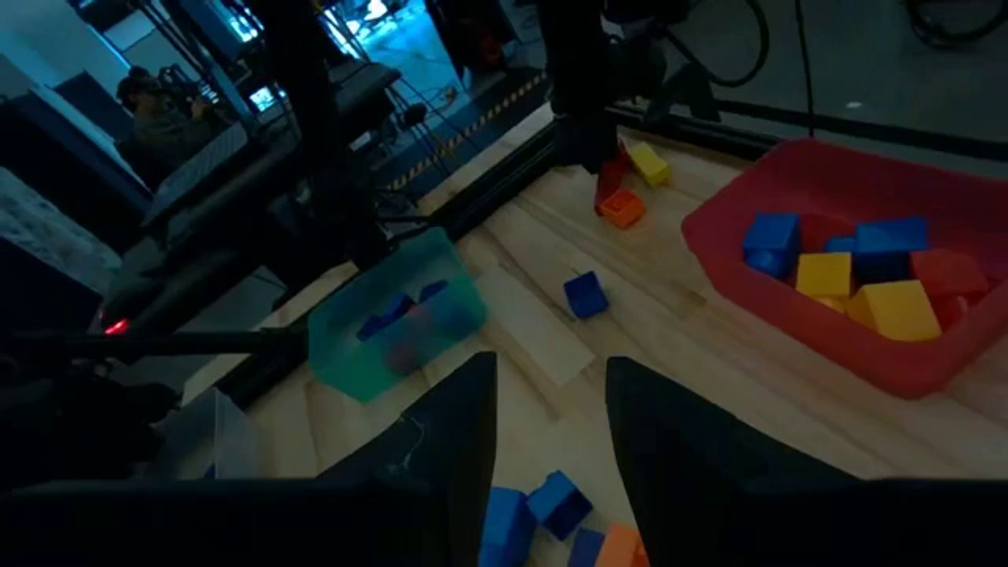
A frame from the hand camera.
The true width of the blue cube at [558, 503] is 34 mm.
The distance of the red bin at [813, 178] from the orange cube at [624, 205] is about 172 mm.
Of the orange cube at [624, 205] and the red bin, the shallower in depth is the red bin.
